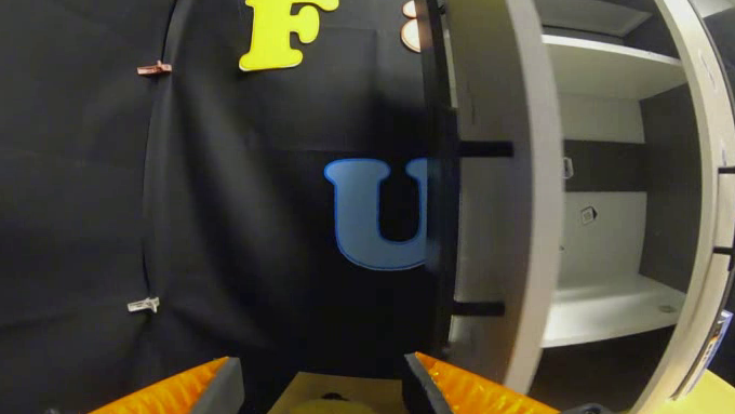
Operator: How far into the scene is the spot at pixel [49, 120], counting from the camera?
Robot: 46.0cm
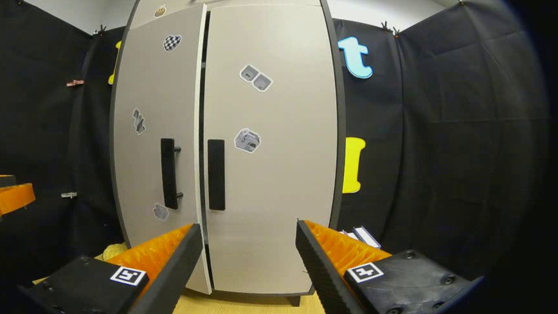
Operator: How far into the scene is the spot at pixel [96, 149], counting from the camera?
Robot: 73.1cm
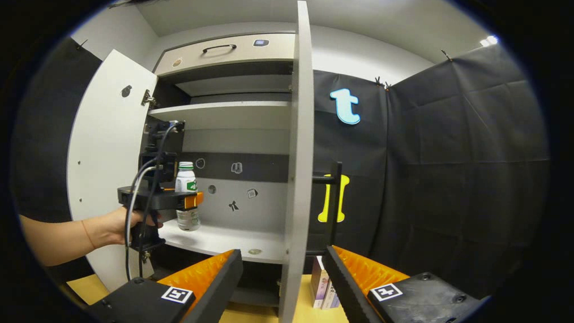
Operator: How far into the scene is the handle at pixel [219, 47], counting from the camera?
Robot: 46.1cm
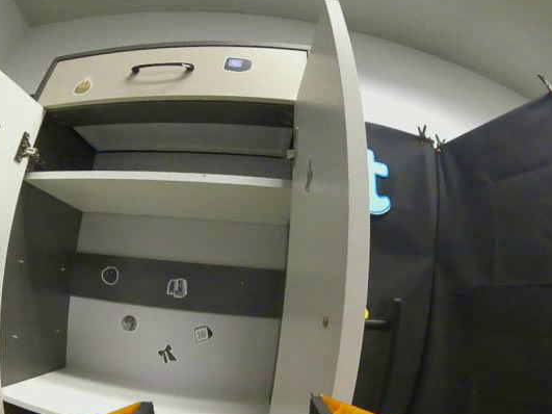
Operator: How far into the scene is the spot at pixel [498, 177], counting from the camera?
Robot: 96.0cm
